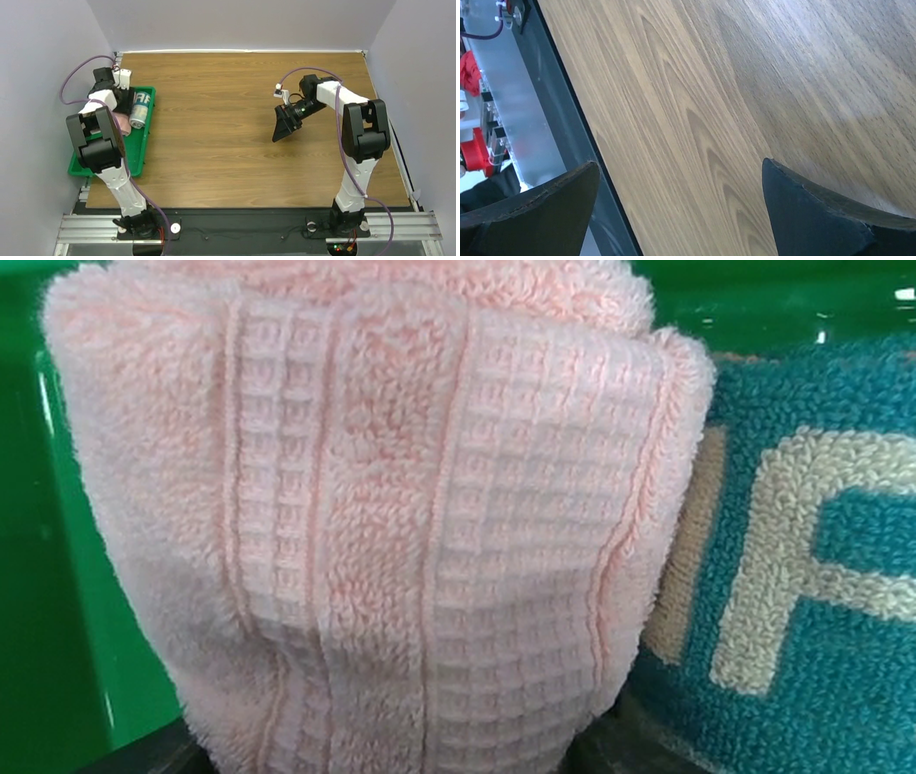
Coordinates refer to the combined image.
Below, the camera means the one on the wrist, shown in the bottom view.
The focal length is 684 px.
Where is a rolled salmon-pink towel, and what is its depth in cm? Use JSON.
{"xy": [394, 583], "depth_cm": 7.7}
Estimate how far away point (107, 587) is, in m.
0.194
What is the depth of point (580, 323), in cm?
7.6
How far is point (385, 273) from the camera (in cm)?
7.1
